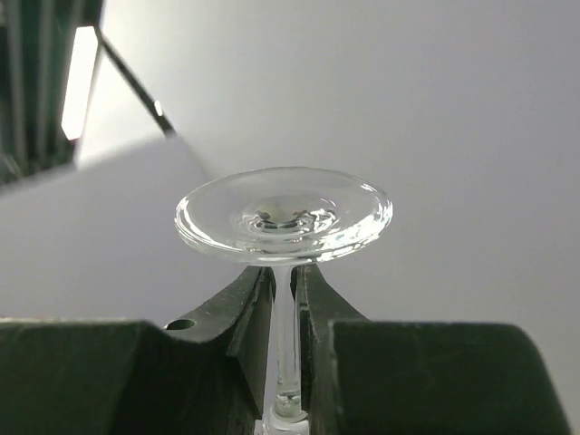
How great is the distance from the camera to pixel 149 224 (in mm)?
815

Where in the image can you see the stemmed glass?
[284,215]

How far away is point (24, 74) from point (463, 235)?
2662 mm

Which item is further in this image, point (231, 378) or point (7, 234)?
point (7, 234)

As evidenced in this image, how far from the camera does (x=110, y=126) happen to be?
1175mm

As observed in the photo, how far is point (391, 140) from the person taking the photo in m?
0.55

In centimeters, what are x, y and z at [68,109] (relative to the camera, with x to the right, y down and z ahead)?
(-175.5, -81.8, 270.5)

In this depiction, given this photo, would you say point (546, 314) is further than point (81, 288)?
No

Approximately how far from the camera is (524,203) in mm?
474

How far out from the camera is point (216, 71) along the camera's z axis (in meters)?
0.72

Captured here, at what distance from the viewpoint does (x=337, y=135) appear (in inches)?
23.87

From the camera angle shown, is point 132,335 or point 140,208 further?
point 140,208

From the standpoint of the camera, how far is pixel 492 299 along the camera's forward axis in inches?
22.37

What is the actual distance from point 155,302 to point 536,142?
29.13 inches

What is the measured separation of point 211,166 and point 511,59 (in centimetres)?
67.5

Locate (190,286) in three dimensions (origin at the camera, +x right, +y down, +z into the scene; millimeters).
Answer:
(-245, 164, 820)

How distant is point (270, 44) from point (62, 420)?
650 mm

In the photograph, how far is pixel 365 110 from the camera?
54.9 cm
